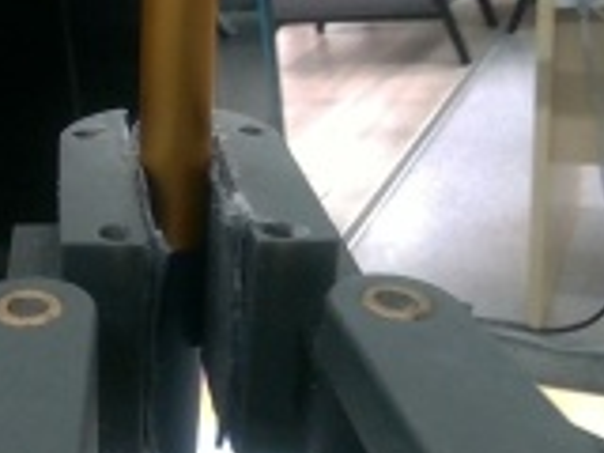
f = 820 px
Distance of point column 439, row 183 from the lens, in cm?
233.8 cm
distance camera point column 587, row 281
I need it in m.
1.852 m
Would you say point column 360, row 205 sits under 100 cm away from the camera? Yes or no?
no
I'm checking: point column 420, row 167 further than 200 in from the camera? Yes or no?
no
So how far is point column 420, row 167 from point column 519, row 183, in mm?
268 mm
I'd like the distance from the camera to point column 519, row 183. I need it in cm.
229.0 cm
